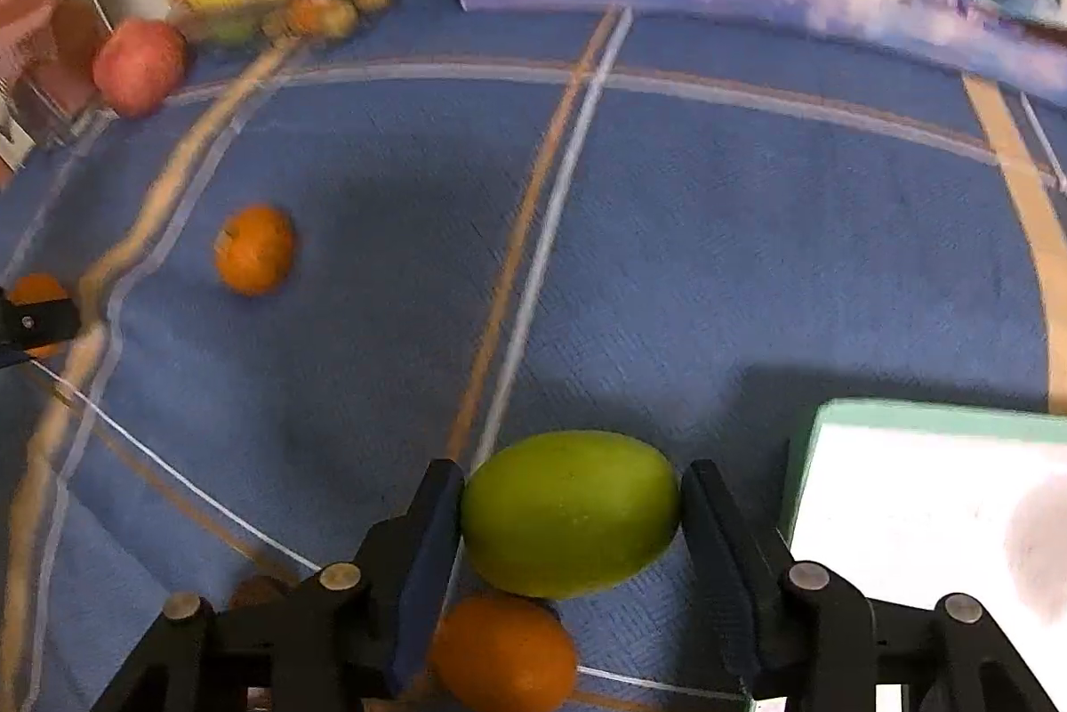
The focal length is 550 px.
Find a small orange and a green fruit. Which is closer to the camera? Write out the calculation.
Small orange: pixel (256, 241), depth ≈ 18.2 cm
Green fruit: pixel (562, 514), depth ≈ 9.9 cm
Comparison: 9.9 < 18.2
Closer to the camera: green fruit
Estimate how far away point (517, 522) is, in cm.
10.0
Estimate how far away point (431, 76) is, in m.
0.246
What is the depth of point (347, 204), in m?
0.211
